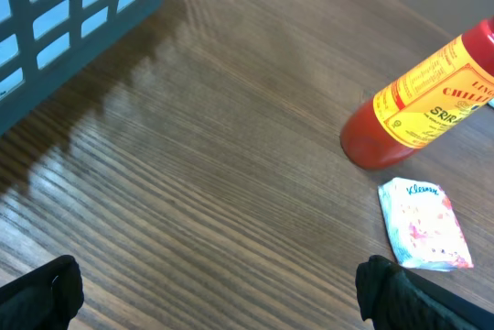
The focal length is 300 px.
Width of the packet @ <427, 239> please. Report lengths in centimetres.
It measures about 5.8 centimetres.

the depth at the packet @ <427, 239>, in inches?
9.2 inches or so.

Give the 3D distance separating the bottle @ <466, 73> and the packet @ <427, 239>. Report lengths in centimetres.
My estimate is 12.6 centimetres.

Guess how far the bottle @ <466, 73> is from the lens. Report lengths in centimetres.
Its depth is about 19.1 centimetres.

